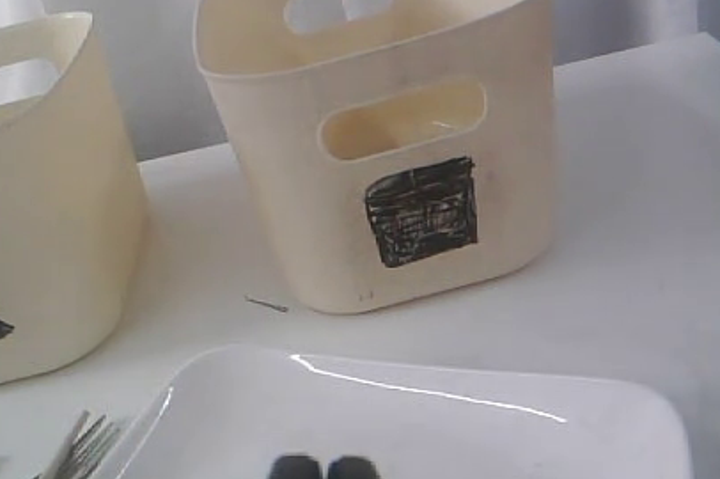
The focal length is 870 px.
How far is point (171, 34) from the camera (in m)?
0.707
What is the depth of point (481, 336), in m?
0.383
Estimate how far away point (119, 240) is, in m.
0.497
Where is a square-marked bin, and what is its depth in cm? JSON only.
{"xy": [391, 133], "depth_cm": 55.1}
